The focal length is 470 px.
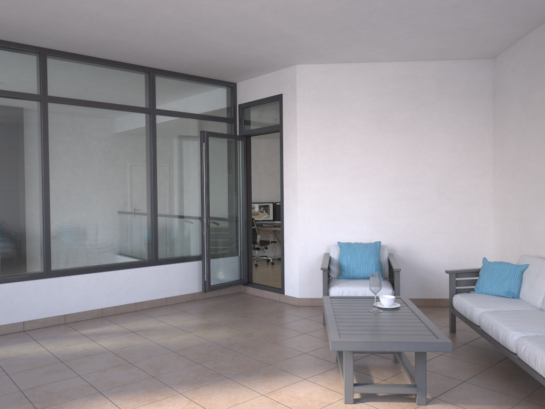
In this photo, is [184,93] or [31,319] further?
[184,93]

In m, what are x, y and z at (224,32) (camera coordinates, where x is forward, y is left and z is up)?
(4.51, 0.46, 1.64)

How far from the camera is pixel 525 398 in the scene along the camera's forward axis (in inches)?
122

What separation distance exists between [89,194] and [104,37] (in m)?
1.69

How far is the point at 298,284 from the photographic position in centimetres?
570

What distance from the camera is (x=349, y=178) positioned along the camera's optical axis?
5631mm

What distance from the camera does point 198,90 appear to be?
617cm

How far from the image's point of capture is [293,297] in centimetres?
577

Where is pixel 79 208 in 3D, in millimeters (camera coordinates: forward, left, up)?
(5174, 2115, -44)

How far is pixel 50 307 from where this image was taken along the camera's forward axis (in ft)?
16.2

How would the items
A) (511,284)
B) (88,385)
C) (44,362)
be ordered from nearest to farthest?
(88,385), (44,362), (511,284)

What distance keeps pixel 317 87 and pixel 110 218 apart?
2.86m

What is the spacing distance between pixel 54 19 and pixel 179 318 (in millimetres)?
3181

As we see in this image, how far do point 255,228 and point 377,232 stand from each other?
4.28 meters

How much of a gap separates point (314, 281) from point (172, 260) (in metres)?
1.79

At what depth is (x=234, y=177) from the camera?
6.31 m

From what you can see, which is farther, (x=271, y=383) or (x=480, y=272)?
(x=480, y=272)

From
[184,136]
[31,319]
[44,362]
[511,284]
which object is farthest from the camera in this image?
[184,136]

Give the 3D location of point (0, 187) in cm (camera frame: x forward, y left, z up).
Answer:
(467, 269, 17)

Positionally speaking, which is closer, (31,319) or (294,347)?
(294,347)

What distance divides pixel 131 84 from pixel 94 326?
109 inches

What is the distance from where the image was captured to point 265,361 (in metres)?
3.82

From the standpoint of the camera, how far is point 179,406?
3026 mm
